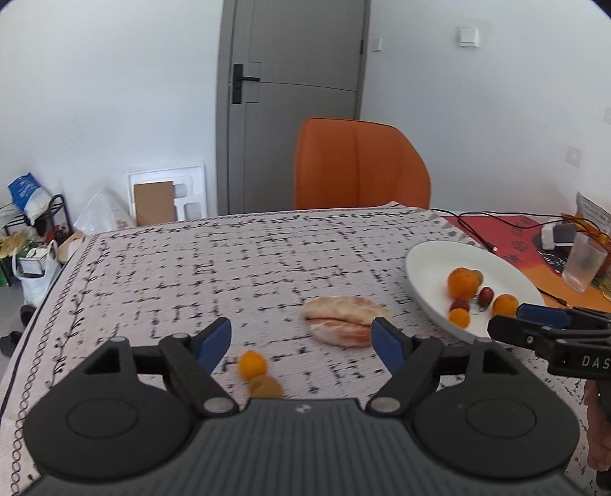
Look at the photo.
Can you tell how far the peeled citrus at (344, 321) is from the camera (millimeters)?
about 267 mm
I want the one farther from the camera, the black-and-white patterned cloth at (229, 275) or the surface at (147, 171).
the surface at (147, 171)
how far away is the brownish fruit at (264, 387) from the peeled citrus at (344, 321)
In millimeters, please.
about 108 mm
